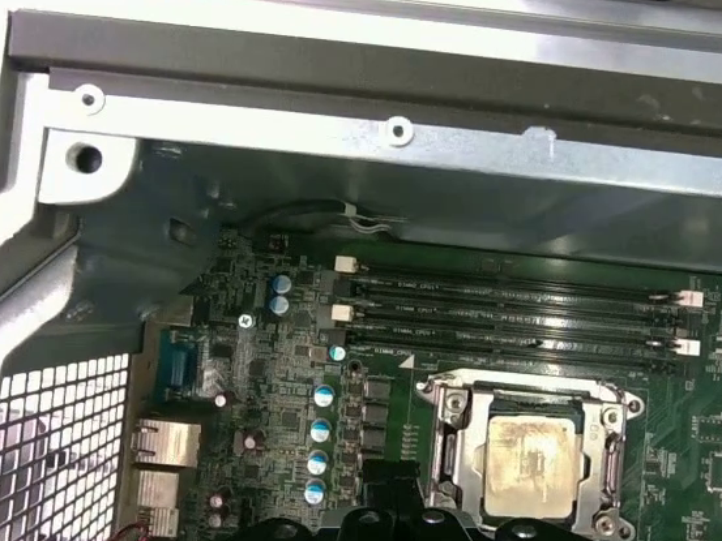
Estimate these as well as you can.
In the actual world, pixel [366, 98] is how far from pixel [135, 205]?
roughly 0.062 m
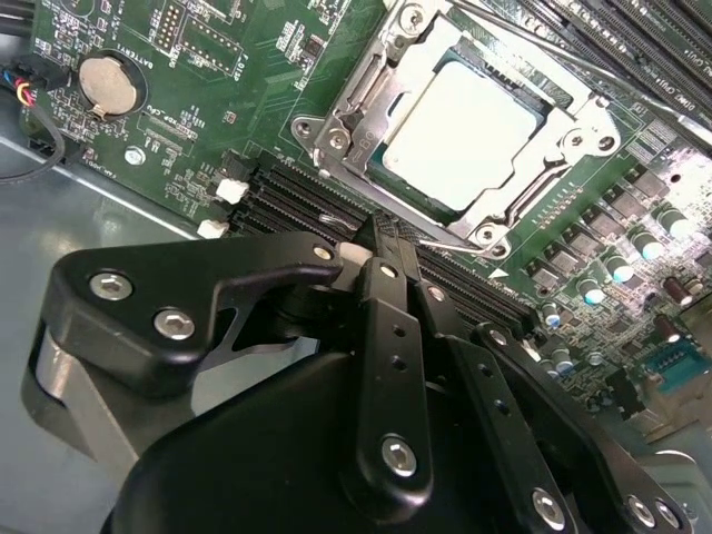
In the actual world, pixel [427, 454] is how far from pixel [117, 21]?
roughly 0.164 m
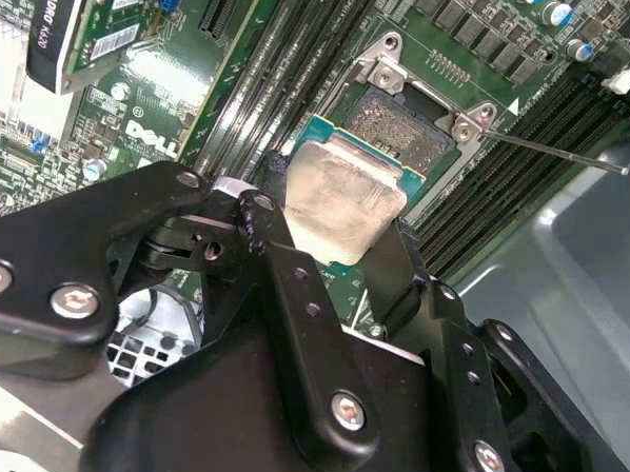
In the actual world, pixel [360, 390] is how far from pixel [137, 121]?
roughly 0.179 m
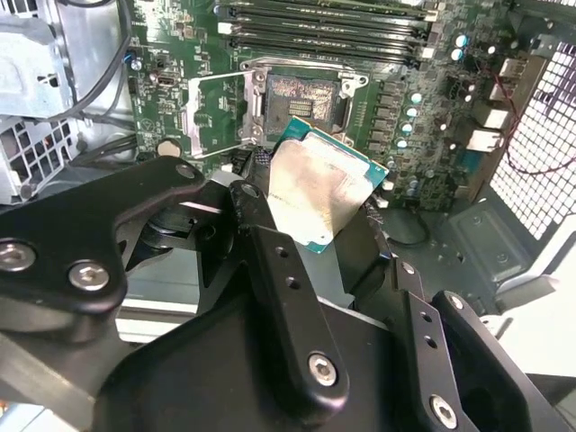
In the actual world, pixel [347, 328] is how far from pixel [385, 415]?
roughly 0.020 m
